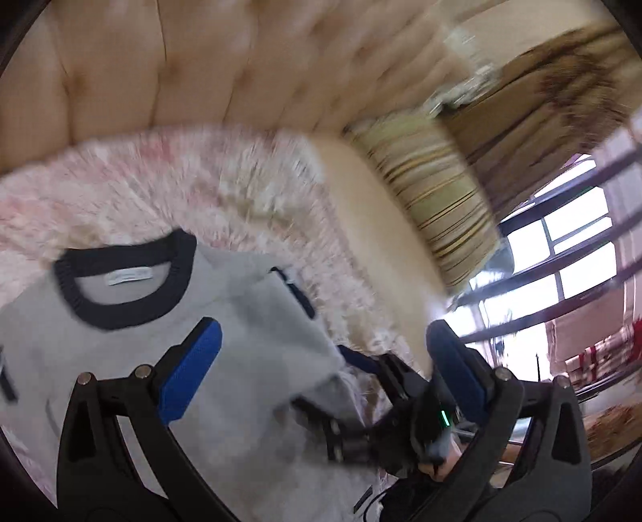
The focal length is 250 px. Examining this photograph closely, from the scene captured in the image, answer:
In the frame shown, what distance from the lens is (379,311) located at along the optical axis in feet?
1.156

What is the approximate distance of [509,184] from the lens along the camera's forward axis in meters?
0.793

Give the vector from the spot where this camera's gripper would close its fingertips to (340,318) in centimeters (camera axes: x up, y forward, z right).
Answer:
(-4.4, 15.7, 2.0)

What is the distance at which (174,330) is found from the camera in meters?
0.157

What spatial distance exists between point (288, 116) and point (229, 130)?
0.549 ft

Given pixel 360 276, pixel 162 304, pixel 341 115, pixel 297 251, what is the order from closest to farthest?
pixel 162 304
pixel 297 251
pixel 360 276
pixel 341 115

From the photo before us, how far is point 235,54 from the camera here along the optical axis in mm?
249

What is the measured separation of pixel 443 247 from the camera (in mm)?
607

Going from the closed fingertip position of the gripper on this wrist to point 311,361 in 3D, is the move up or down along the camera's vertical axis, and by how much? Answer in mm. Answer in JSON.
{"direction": "down", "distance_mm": 60}

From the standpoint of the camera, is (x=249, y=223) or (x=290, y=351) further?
(x=249, y=223)

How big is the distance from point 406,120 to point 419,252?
40.0cm

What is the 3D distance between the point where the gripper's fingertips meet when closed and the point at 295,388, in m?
0.097

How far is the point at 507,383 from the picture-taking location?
55mm

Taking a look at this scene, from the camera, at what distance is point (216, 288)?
0.643 feet

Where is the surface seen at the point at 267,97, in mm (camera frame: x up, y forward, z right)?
(278, 375, -101)

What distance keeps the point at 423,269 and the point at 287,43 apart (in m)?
0.531

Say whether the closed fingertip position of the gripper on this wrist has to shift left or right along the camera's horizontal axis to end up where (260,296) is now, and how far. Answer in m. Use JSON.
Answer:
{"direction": "left", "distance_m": 0.053}

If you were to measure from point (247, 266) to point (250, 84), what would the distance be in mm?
306

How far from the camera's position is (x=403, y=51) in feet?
1.385

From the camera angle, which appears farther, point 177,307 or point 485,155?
point 485,155

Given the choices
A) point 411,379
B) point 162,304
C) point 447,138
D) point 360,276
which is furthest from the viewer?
point 447,138

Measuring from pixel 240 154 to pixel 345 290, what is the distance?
23.9 cm

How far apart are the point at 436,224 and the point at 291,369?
0.556 meters

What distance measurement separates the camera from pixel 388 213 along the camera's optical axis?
53.3cm

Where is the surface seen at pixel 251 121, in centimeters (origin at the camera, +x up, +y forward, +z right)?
(24.6, 40.7, -13.5)

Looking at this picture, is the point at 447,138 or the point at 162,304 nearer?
the point at 162,304

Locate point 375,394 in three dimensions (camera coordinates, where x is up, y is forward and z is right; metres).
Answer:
(-0.165, 0.250, 0.061)
